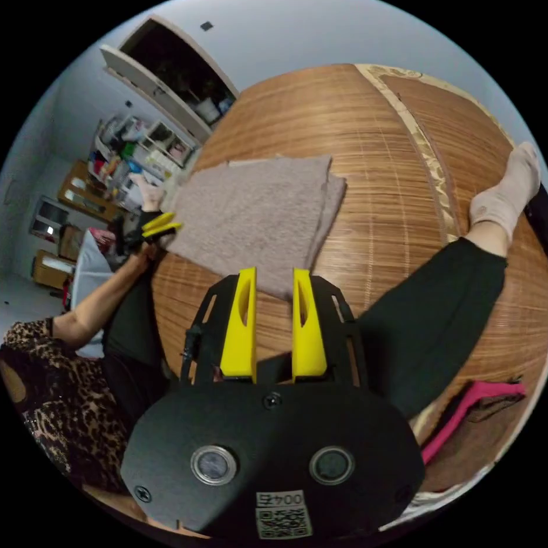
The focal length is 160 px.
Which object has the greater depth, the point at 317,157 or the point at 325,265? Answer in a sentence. Between the point at 317,157 and the point at 325,265, the one lying at greater depth is the point at 317,157.
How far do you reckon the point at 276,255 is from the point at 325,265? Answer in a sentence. A straight line from the point at 276,255 to the point at 325,265 would be 10.5 centimetres long.
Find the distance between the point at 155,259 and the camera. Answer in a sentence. The point at 155,259 lies at roughly 57.4 centimetres from the camera.
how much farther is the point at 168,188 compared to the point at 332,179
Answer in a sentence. The extra depth of the point at 168,188 over the point at 332,179 is 47.9 centimetres.
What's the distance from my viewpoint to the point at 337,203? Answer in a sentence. From the viewpoint of this photo, the point at 337,203 is 31.2 centimetres away.
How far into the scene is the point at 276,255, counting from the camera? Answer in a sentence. The estimated depth of the point at 276,255 from the camera is 34.4 centimetres.
